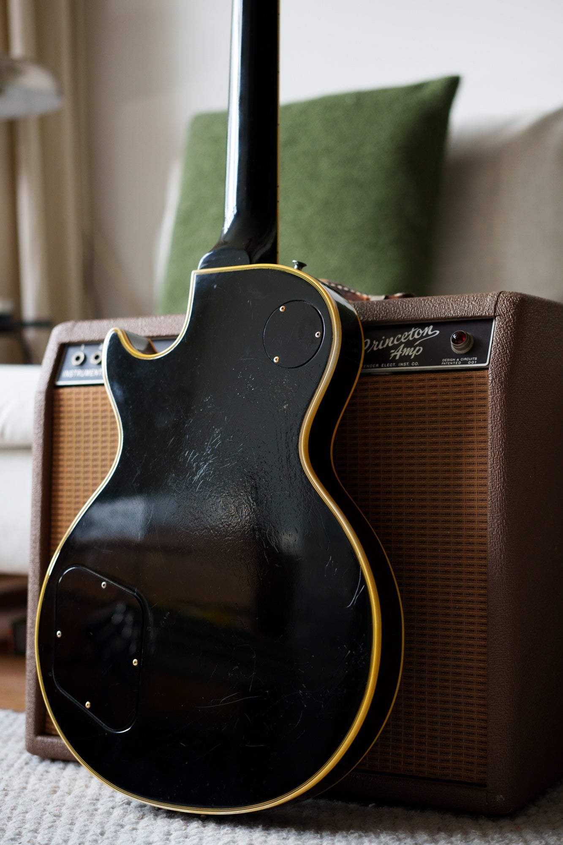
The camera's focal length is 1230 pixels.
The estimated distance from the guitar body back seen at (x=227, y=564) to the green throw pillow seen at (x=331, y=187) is 74.4 centimetres.
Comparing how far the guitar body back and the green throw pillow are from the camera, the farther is the green throw pillow.
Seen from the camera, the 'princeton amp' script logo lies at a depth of 104.9 centimetres.
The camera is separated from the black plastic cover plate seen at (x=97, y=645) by 103.7 centimetres.
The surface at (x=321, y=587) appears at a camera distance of 96.7 centimetres.
